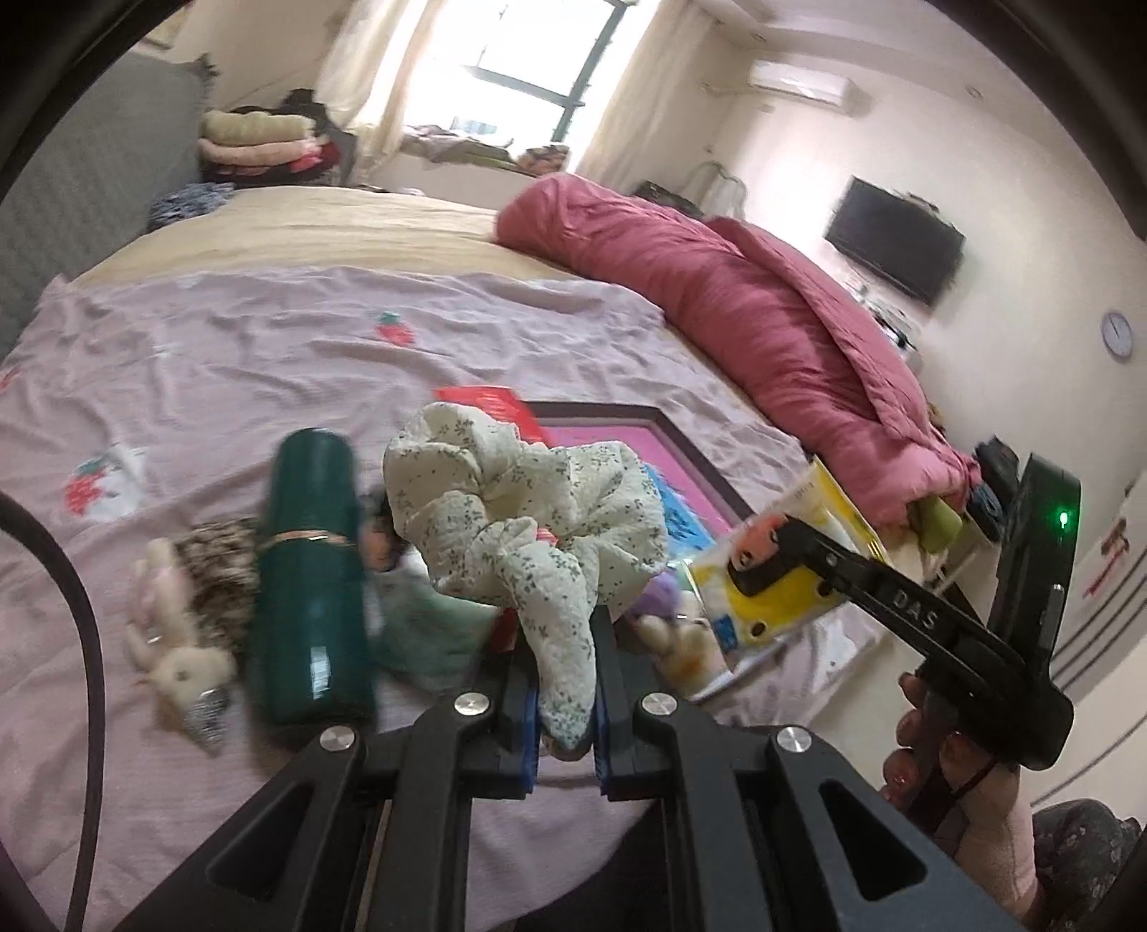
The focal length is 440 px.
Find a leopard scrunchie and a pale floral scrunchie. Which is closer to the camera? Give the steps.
Leopard scrunchie: at (216, 567), depth ≈ 16.9 cm
Pale floral scrunchie: at (524, 517), depth ≈ 10.5 cm
Comparison: 10.5 < 16.9
Closer to the camera: pale floral scrunchie
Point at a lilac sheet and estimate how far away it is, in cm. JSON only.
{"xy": [216, 359], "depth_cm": 35.0}
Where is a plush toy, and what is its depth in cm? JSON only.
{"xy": [674, 642], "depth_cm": 26.9}
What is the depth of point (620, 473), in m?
0.122
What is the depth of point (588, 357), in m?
0.634
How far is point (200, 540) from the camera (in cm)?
19.2
